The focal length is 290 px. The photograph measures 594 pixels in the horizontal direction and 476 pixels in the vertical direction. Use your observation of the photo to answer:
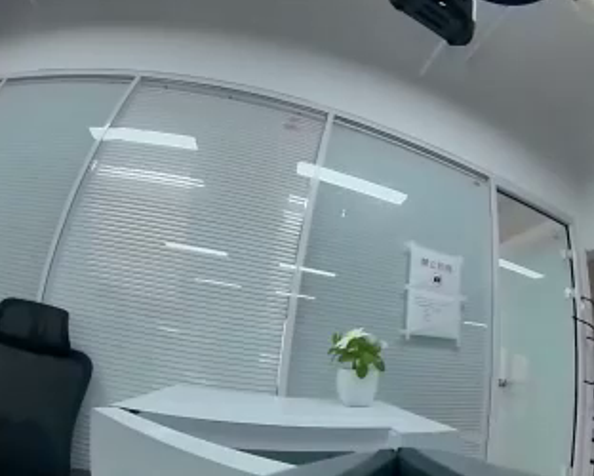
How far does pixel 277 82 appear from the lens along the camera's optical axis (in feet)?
5.42

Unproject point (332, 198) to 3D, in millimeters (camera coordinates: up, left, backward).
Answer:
(190, -163, -1417)

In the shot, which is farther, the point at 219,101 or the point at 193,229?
the point at 219,101

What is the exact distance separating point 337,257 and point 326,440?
40.56 inches

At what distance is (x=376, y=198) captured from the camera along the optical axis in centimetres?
145.3

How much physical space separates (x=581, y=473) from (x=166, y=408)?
2479 mm

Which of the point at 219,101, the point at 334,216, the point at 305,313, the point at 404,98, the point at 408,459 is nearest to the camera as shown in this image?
the point at 408,459

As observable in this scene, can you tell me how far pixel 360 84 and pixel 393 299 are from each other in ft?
4.44

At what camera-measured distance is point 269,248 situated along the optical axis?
128.4cm

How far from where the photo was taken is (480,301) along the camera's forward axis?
4.297ft

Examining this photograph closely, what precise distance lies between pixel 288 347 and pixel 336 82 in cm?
152.2

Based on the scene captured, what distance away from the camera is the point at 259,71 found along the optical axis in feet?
5.47

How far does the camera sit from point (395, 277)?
1.30 meters

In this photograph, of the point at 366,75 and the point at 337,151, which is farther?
the point at 366,75

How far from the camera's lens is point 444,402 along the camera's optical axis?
1.08m

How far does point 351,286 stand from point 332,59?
1.47 meters

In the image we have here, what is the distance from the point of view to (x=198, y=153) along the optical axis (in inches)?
56.29

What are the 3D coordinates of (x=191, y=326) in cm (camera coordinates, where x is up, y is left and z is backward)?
(-32.7, 42.8, -113.2)

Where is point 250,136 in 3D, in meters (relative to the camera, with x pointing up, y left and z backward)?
(0.502, 0.240, -1.500)

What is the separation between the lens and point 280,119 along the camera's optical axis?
156.5 cm

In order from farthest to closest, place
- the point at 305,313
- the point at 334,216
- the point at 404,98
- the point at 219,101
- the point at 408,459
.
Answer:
the point at 404,98 > the point at 219,101 > the point at 334,216 > the point at 305,313 > the point at 408,459

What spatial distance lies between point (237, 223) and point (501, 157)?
1840mm
